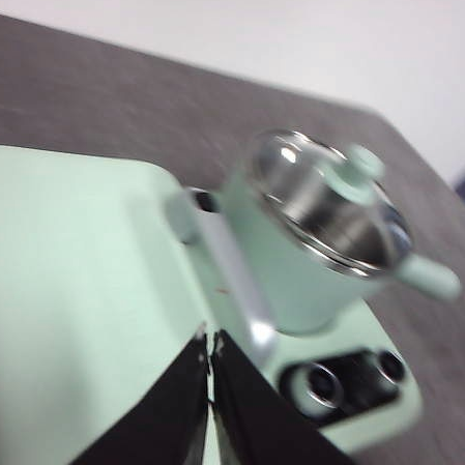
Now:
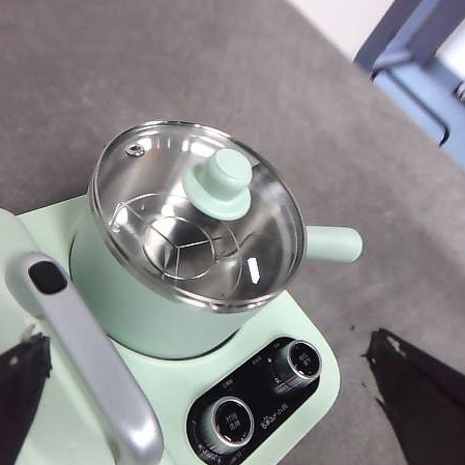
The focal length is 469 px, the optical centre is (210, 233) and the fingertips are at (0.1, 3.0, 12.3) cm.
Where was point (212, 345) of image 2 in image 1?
[311, 324]
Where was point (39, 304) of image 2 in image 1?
[195, 219]
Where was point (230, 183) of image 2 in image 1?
[363, 171]
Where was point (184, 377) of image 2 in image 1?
[282, 346]
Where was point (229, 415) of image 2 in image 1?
[321, 379]
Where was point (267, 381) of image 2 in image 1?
[352, 377]
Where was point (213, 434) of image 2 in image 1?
[303, 389]
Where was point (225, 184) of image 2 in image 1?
[359, 170]
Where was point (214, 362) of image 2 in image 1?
[307, 345]
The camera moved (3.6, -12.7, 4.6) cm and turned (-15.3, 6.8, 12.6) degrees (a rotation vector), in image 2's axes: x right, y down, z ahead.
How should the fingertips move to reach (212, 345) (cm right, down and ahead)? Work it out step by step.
Match in image 1: (311, 324)
Lens distortion: small
With the camera's turn undone = (311, 324) rotated by (15.3, -6.8, -12.6) degrees = (257, 180)
Disparity in y = 180 - 345 = -165 px
Pixels from centre = 180 - 233 = -53 px
Depth = (focal length * move down - pixels from centre * move ahead) / disparity = (469 * (-12.7) - (-53) * 4.6) / (-165) = (-5956.3 - (-243.8)) / (-165) = -5712.5 / (-165) = 34.6 cm
Right of the camera = (x - centre x) * depth / focal length = (212 - 210) * 34.6 / 469 = 0.1 cm
Down from the camera = (y - centre y) * depth / focal length = (345 - 233) * 34.6 / 469 = 8.3 cm
Offset = (right, down, depth) - fingertips = (0.1, 8.3, 34.6) - (0.1, 3.0, 12.3) = (0.0, 5.3, 22.3) cm
Is that point where the fingertips would close? no
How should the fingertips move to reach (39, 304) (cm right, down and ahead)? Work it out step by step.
Match in image 1: (195, 219)
Lens distortion: small
With the camera's turn undone = (195, 219) rotated by (15.3, -6.8, -12.6) degrees = (120, 100)
Disparity in y = 100 - 304 = -204 px
Pixels from centre = 100 - 233 = -133 px
Depth = (focal length * move down - pixels from centre * move ahead) / disparity = (469 * (-12.7) - (-133) * 4.6) / (-204) = (-5956.3 - (-611.8)) / (-204) = -5344.5 / (-204) = 26.2 cm
Right of the camera = (x - centre x) * depth / focal length = (39 - 210) * 26.2 / 469 = -9.6 cm
Down from the camera = (y - centre y) * depth / focal length = (304 - 233) * 26.2 / 469 = 4.0 cm
Offset = (right, down, depth) - fingertips = (-9.6, 4.0, 26.2) - (0.1, 3.0, 12.3) = (-9.7, 1.0, 13.9) cm
Is that point where the fingertips would close? no
